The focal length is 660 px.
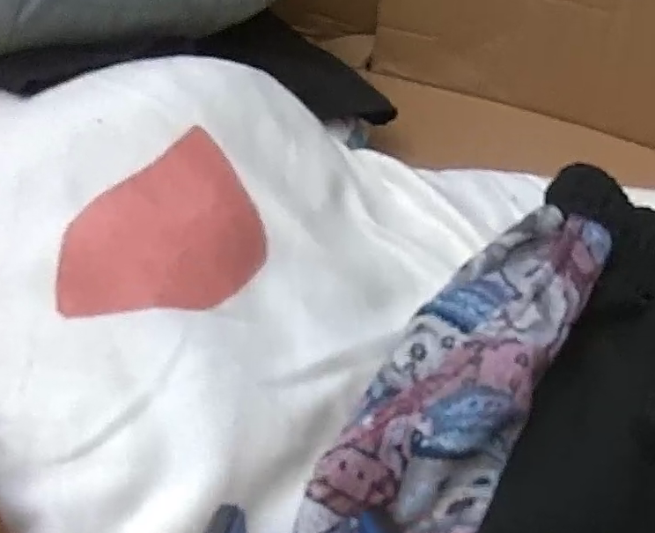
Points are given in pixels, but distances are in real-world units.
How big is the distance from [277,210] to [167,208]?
0.127 feet

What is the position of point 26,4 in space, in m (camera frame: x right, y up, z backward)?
(-0.108, 0.101, -0.209)

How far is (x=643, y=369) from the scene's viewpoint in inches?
7.10

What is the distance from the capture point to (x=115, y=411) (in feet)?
0.524

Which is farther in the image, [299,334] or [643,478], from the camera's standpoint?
[299,334]

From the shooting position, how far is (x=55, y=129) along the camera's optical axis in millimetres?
201

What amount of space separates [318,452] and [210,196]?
85 mm

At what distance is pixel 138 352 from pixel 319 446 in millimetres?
57

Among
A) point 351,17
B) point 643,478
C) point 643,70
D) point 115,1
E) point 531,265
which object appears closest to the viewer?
point 643,478

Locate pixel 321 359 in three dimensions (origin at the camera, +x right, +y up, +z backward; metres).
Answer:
(-0.002, -0.028, -0.194)

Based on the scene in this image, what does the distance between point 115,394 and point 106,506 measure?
3.0cm

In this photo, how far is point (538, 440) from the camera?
0.157m

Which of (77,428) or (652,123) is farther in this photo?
(652,123)

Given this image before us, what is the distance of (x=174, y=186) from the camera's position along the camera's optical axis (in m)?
0.199

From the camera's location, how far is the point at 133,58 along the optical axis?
0.768 feet

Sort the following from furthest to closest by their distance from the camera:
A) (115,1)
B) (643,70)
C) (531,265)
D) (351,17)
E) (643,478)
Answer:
1. (351,17)
2. (643,70)
3. (115,1)
4. (531,265)
5. (643,478)

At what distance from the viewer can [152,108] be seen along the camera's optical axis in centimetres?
21.2

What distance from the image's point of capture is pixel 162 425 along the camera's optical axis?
6.36 inches

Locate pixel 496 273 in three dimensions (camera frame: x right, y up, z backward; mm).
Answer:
(49, -1, -185)

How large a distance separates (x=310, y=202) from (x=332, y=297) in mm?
38

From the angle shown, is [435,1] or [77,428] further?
[435,1]

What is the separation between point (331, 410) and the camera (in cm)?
18.6

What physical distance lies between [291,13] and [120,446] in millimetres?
351
